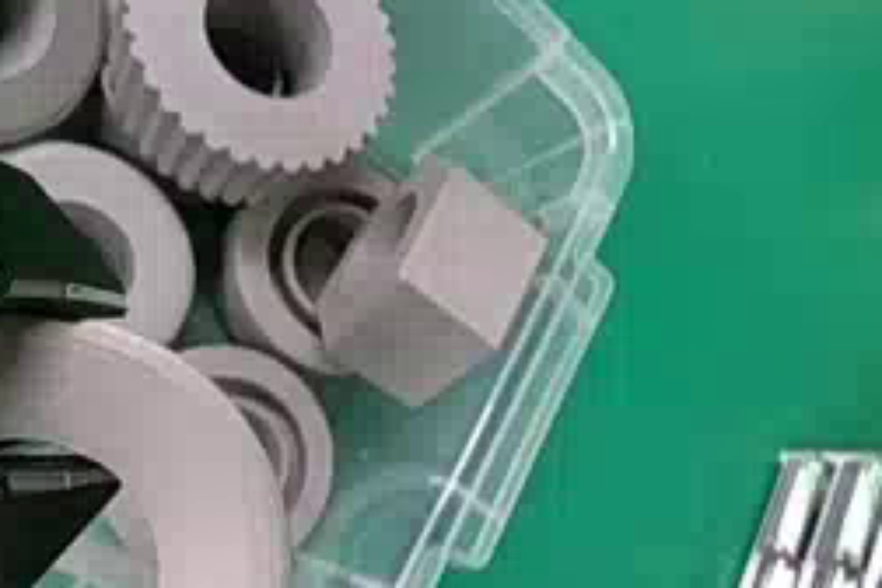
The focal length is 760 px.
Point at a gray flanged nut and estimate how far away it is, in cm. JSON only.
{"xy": [425, 292], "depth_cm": 26.9}
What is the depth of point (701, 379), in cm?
53.0
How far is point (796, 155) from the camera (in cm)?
59.1
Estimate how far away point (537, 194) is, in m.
0.35
